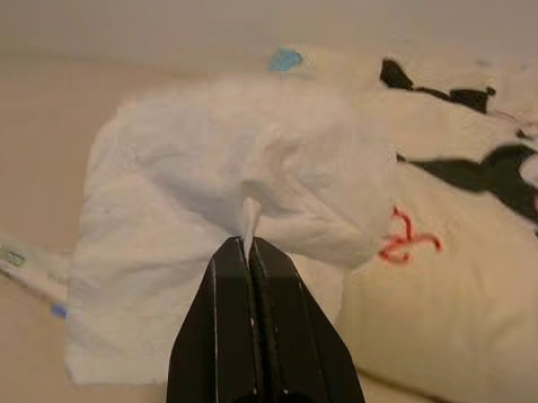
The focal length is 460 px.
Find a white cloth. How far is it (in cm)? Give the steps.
Location: (196, 166)
Edge pixels: (80, 224), (379, 240)
Span in the image = sqrt((379 - 80)^2 + (240 - 224)^2) = 299 px
True span: about 9.1 cm
Depth = focal length * true span / span in the image = 460 * 9.1 / 299 = 14.0 cm
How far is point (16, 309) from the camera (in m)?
0.379
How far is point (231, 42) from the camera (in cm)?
86.9
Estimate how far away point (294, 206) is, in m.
0.132
